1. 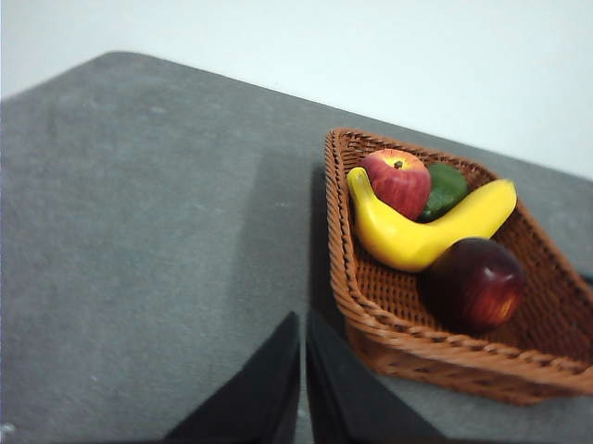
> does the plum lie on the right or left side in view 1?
right
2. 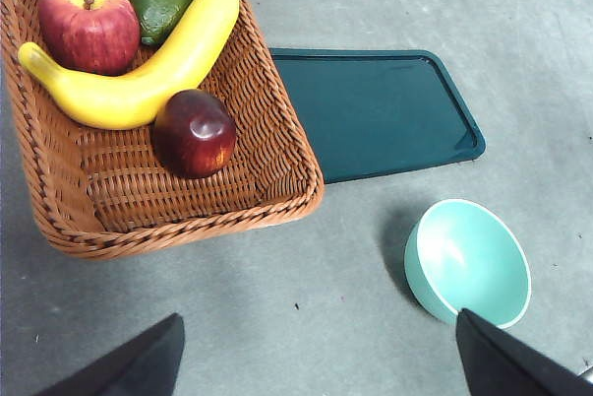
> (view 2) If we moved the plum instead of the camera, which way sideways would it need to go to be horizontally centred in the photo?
right
